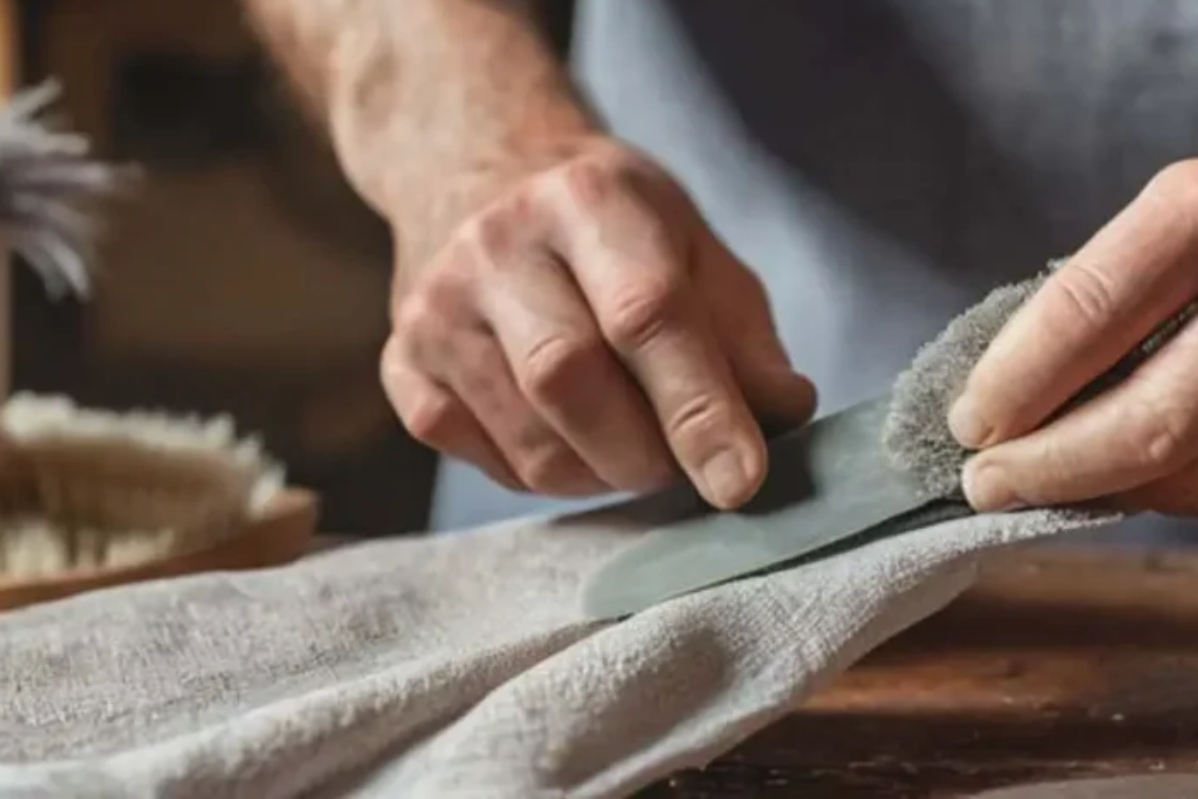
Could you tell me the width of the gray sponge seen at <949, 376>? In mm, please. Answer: Just about 49 millimetres.
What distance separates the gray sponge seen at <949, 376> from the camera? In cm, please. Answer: 83.8 centimetres from the camera.
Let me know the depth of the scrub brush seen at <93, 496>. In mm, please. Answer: The camera is 1037 millimetres from the scrub brush seen at <93, 496>.
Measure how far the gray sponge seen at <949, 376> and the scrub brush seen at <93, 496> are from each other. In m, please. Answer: That's roughly 0.340 metres.
